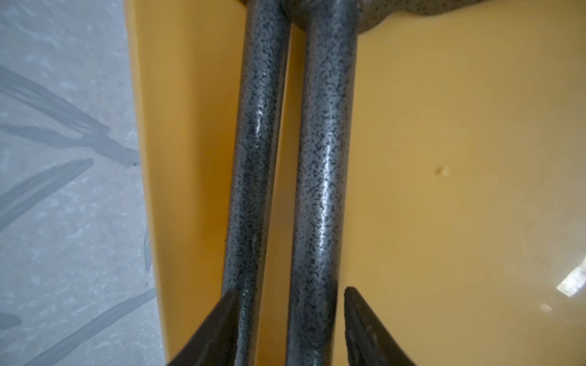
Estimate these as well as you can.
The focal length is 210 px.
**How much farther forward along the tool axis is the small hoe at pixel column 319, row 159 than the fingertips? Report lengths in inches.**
0.4 in.

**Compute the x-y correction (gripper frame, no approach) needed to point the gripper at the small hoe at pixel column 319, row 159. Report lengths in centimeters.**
Right: 1.0 cm, up: 6.0 cm.

